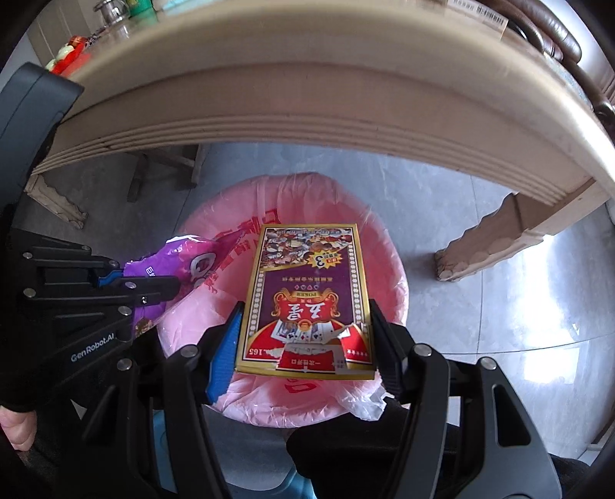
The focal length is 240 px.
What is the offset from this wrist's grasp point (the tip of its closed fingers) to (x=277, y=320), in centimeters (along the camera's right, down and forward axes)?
(-1.5, -0.3, -2.6)

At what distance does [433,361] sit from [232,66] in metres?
0.163

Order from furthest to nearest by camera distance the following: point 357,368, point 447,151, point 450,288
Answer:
1. point 450,288
2. point 447,151
3. point 357,368

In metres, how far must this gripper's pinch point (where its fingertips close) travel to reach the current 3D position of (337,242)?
0.042

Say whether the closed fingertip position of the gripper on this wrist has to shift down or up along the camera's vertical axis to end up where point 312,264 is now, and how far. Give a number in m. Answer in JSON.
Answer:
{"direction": "up", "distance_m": 0.027}

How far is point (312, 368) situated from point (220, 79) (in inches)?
6.27

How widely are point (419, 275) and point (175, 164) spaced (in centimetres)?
70.6

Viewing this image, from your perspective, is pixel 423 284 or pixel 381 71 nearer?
pixel 381 71

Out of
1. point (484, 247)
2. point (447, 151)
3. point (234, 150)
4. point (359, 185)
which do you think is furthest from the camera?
point (234, 150)

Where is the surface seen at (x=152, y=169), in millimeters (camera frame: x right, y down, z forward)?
(-510, -254, 625)

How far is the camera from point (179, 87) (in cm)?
11.0

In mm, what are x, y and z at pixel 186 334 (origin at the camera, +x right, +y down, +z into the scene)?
(-138, 99, 229)

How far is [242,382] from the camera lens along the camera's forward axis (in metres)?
0.228

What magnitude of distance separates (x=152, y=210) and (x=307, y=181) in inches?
21.95

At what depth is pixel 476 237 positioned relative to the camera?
33.8cm

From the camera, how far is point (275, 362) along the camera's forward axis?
0.089 meters

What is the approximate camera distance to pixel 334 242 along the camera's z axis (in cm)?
13.5

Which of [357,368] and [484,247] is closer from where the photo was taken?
[357,368]

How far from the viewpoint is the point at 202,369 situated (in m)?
0.067

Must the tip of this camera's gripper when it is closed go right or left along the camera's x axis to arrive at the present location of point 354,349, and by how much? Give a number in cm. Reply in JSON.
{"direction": "right", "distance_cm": 1.9}

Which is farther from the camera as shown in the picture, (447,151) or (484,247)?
(484,247)

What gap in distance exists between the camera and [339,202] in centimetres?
24.6

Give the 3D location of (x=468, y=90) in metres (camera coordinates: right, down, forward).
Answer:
(0.085, -0.083, 0.082)

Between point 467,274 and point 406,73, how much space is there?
1.518ft

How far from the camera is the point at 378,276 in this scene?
24.4cm

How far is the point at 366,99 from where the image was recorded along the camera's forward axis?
0.381 feet

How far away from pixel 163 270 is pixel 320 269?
11.1 cm
